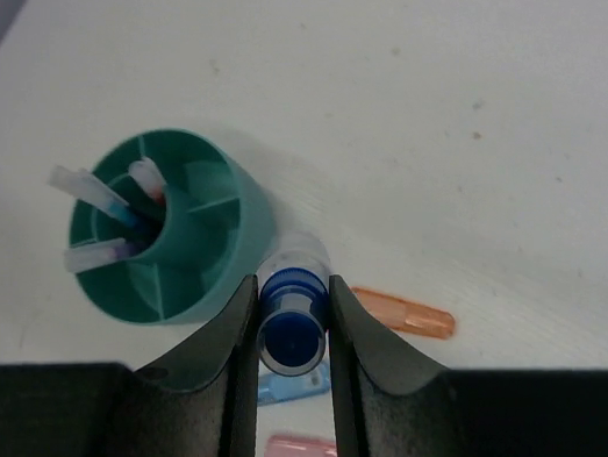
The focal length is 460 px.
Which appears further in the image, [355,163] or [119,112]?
[119,112]

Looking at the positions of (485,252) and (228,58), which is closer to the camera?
(485,252)

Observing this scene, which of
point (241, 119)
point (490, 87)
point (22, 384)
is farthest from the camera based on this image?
point (241, 119)

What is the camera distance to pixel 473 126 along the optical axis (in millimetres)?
370

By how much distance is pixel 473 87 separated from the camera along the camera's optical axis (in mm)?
375

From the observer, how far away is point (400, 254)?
367mm

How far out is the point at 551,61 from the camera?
0.363 meters

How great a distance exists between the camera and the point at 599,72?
1.155 feet

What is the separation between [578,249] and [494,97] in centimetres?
13.5

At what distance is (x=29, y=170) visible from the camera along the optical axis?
48.2 cm

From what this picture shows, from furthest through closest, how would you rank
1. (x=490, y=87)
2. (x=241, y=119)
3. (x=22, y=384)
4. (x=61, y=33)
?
(x=61, y=33)
(x=241, y=119)
(x=490, y=87)
(x=22, y=384)

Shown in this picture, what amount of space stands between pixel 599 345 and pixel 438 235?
134 mm

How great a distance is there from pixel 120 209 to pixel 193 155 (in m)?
0.080

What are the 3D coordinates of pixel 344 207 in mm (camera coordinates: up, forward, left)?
(18, 386, -34)

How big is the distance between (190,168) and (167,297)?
0.110 metres

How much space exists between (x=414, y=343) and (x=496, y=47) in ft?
0.828

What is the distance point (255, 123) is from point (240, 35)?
9.7 cm

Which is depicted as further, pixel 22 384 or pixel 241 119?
pixel 241 119

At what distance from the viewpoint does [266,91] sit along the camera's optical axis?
42.5 cm

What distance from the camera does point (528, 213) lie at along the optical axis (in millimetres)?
348

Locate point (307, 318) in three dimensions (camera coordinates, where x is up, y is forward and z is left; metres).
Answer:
(-0.021, 0.109, -0.001)

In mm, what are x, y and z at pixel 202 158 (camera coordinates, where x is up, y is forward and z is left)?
(57, 370, 82)

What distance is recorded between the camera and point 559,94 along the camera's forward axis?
357mm
